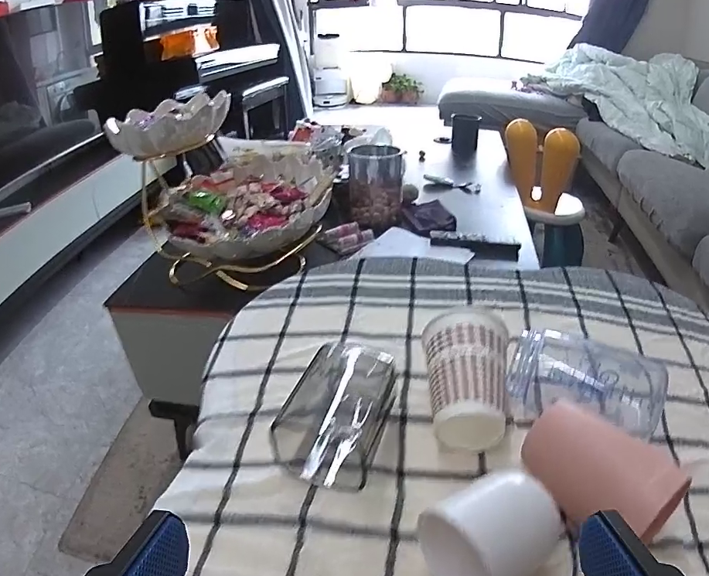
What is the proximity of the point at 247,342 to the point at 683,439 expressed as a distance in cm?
41.3

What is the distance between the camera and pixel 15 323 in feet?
4.771

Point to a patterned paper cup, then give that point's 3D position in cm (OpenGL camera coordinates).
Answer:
(466, 376), at (7.8, -6.1, -32.2)

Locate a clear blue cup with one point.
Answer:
[594, 381]

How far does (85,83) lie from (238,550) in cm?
256.4

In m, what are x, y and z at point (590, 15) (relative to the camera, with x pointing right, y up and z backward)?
(1.502, 1.929, -2.545)

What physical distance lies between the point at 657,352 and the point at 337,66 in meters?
4.659

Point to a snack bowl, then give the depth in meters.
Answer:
[246, 207], 0.740 meters

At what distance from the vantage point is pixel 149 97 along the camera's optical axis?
2.146 metres

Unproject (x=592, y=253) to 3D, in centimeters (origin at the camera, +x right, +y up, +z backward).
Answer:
(89.4, 16.0, -164.8)

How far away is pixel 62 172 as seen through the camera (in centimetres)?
169.6

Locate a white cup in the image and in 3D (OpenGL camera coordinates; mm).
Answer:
[493, 538], at (70, -123, -206)

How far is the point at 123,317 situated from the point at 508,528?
67.7 centimetres

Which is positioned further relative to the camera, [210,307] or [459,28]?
[459,28]

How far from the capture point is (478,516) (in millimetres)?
215

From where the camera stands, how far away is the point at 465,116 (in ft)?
4.532

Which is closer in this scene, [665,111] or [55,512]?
[55,512]

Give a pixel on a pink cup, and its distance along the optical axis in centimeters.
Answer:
(608, 468), 23.8 centimeters

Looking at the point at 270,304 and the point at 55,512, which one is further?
the point at 55,512

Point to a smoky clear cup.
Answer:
[334, 414]

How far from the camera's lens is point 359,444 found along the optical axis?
11.45 inches

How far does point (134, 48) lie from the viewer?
6.550 feet

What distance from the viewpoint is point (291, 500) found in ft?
0.979
